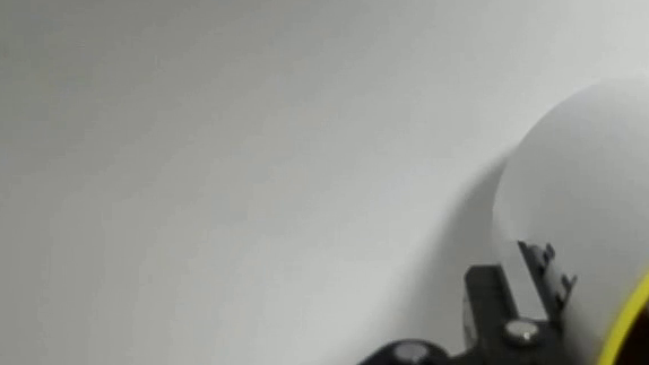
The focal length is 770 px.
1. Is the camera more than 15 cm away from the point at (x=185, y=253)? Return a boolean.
true
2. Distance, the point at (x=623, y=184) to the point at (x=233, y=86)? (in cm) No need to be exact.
It's about 13 cm.
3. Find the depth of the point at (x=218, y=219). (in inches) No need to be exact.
10 in, roughly.
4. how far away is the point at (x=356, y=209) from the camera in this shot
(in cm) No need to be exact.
Somewhere near 24 cm.
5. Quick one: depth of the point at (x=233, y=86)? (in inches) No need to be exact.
9 in.
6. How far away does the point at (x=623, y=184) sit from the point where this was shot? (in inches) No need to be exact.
5 in or so.
